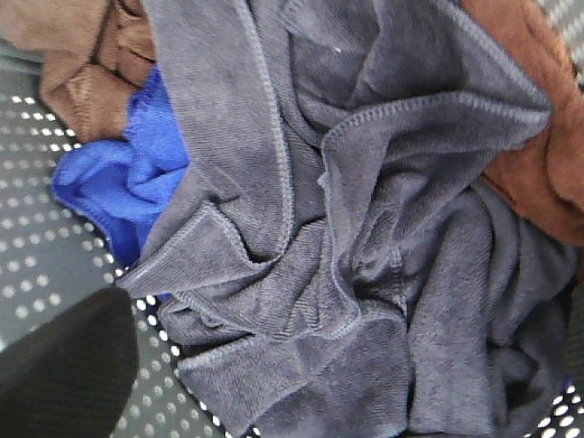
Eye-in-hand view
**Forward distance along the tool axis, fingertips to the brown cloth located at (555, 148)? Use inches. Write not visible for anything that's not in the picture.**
5.2 in.

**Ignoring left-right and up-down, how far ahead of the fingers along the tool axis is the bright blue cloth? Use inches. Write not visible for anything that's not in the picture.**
6.9 in.

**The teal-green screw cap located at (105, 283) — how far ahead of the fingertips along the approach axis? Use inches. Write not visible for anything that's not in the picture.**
not visible

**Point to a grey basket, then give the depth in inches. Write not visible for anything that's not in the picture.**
(28, 251), 10.0 in

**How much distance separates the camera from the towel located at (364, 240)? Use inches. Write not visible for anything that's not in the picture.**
11.0 in.

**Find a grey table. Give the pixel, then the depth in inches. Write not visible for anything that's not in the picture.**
not visible

